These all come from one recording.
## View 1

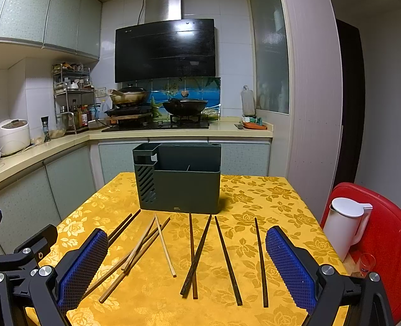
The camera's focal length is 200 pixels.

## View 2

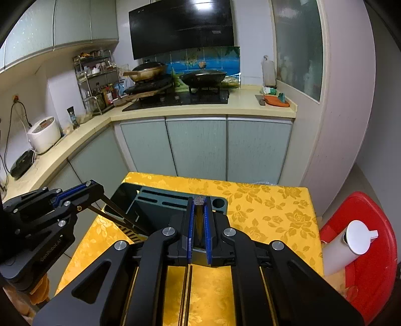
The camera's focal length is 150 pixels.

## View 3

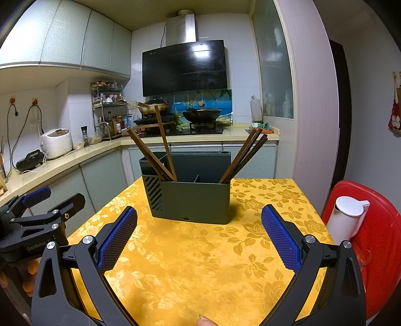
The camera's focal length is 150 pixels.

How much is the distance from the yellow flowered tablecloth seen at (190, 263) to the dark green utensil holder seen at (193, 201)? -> Roughly 14.2 cm in a straight line.
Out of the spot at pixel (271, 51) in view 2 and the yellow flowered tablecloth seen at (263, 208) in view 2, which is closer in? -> The yellow flowered tablecloth seen at (263, 208) in view 2 is closer.
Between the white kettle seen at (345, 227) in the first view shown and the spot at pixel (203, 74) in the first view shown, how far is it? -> Straight line: 137.8 cm.
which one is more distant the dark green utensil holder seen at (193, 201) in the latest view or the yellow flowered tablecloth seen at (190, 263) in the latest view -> Farther: the dark green utensil holder
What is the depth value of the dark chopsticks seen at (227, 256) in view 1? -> 33.2 cm from the camera.
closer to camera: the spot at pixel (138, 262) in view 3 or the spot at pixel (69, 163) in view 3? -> The spot at pixel (138, 262) in view 3 is nearer the lens.
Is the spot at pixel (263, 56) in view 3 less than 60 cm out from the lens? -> no
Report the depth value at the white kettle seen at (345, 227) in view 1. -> The depth is 48.1 cm.
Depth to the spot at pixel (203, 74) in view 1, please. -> Somewhere near 142.8 cm.
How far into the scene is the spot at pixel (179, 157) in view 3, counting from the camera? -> 36.2 cm or so.
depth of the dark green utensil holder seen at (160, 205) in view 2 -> Maybe 23.4 cm.
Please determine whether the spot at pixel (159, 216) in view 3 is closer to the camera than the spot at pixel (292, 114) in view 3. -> yes
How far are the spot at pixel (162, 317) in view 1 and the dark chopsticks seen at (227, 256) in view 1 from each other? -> Roughly 16.9 cm in a straight line.
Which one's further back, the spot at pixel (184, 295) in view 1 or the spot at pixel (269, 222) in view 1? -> The spot at pixel (269, 222) in view 1 is more distant.
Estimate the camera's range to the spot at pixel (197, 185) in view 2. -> The spot at pixel (197, 185) in view 2 sits about 48.8 cm away.
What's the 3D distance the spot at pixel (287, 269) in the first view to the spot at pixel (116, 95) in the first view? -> It comes to 132.7 cm.
